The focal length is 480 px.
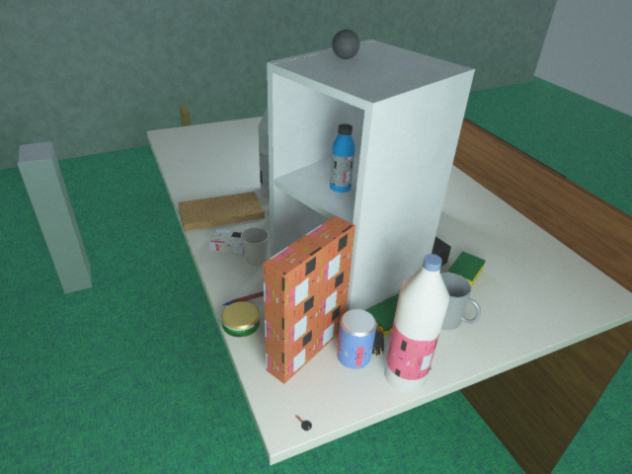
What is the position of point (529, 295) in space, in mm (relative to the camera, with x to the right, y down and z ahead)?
(544, 150, 1211)

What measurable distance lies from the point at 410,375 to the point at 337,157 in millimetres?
467

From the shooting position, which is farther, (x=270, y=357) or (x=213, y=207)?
(x=213, y=207)

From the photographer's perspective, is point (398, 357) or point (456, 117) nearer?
point (398, 357)

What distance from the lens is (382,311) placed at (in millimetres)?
1108

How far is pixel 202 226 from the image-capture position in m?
1.383

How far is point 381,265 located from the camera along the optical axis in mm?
1078

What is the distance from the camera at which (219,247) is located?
1.288 meters

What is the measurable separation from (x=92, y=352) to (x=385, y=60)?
1.854 m

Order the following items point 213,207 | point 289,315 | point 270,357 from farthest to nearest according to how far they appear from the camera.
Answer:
point 213,207
point 270,357
point 289,315

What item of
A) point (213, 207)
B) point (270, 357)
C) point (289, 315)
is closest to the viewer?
point (289, 315)

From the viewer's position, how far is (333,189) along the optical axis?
1.054 meters

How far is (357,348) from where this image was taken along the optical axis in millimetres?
958

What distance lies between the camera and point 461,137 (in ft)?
5.596

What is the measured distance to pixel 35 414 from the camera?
6.180 ft

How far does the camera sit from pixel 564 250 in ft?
4.511

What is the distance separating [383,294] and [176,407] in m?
1.202

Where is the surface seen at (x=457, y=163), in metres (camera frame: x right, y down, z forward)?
(0.523, -0.271, 1.755)

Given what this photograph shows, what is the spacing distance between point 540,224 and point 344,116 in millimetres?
738

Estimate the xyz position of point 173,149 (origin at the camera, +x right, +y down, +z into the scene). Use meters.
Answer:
(-0.535, -0.328, 1.784)

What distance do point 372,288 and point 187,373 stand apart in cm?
128.0

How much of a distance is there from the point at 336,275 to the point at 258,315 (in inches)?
9.23

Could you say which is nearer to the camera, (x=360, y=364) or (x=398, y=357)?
(x=398, y=357)
